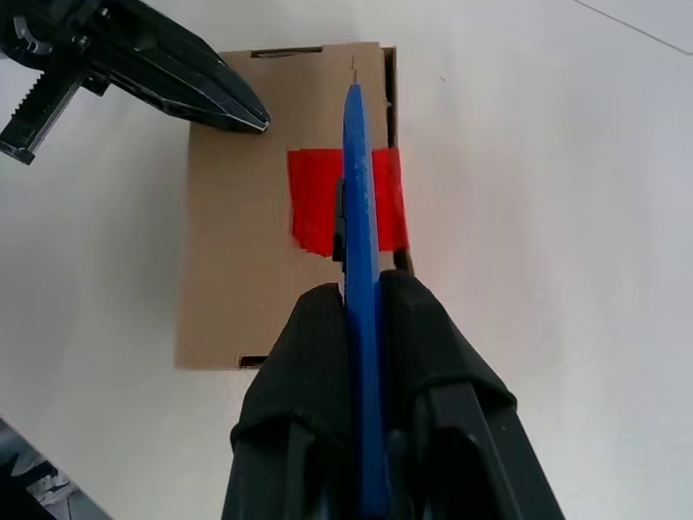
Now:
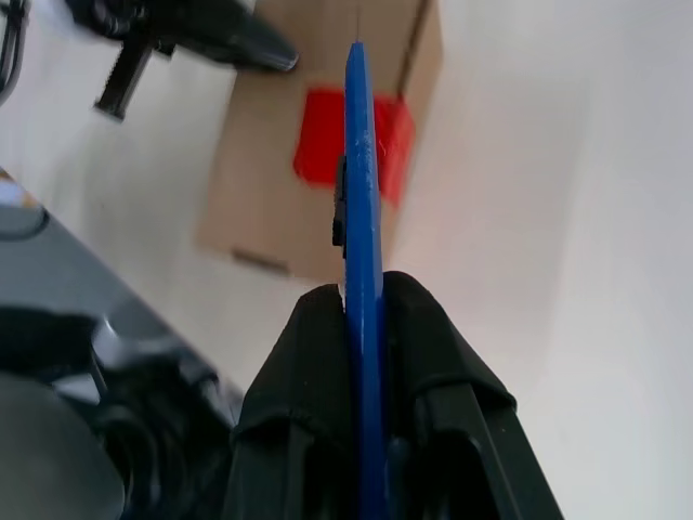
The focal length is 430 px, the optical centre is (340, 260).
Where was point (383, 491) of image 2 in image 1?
on the gripper
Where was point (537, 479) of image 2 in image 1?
on the gripper
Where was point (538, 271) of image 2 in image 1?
hidden
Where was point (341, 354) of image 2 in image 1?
on the gripper
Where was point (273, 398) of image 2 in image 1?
on the gripper
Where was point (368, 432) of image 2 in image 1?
on the gripper
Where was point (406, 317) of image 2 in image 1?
on the gripper
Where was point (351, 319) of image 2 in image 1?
on the gripper
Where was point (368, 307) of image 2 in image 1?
on the gripper
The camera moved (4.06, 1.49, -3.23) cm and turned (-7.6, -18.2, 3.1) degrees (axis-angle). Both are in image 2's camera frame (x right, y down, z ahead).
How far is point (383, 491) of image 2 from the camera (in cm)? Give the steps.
Match in image 1: it moves with the camera, so can't triangulate
Estimated depth ≈ 5.9 cm
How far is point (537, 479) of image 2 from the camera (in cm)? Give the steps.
Match in image 1: it moves with the camera, so can't triangulate
Estimated depth ≈ 5.4 cm
